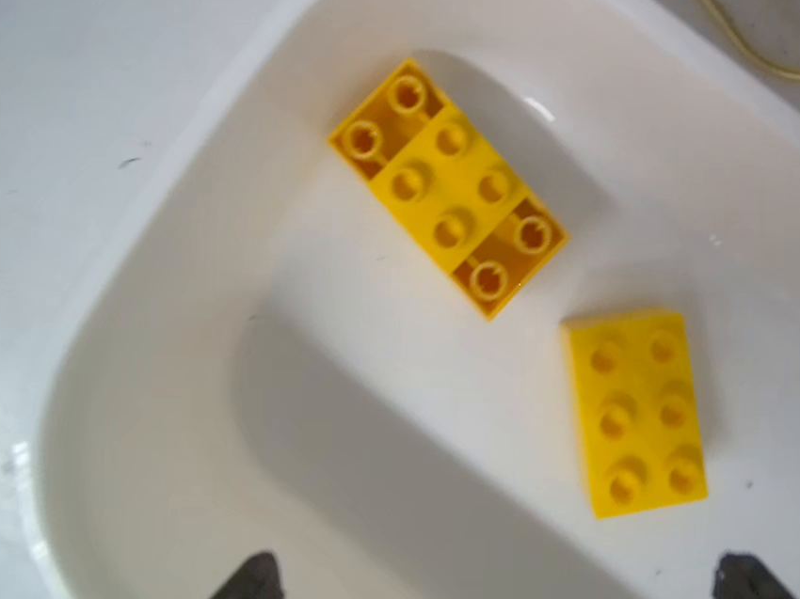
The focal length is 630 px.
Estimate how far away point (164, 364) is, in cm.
16.0
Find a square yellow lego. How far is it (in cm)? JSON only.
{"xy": [630, 354], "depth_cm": 17.0}
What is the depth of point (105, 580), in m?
0.129
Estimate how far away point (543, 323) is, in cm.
18.8
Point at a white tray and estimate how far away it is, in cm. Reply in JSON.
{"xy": [285, 401], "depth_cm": 18.5}
